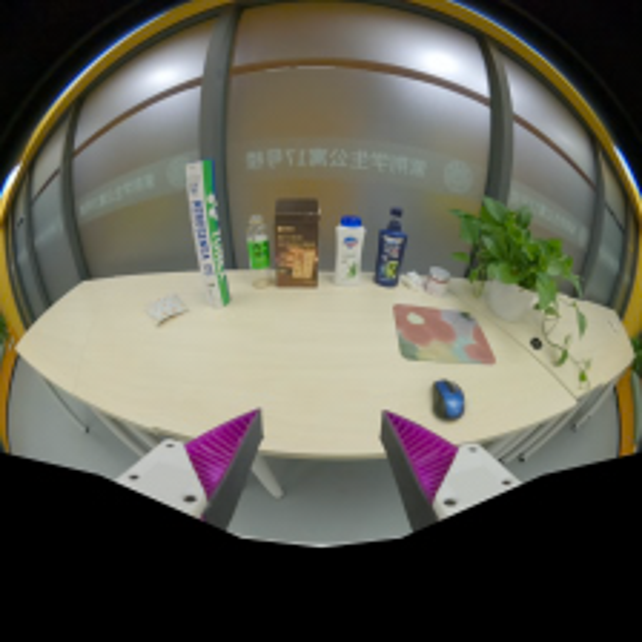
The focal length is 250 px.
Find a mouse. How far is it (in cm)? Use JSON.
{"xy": [448, 399], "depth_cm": 37.9}
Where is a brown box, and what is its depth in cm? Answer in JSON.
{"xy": [296, 242], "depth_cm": 63.9}
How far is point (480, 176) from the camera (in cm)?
65.7
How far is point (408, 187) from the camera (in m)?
0.724
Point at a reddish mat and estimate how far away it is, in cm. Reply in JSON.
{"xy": [442, 333], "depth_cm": 57.3}
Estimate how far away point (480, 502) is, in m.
0.052
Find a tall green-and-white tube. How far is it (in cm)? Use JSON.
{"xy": [207, 236], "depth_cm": 51.5}
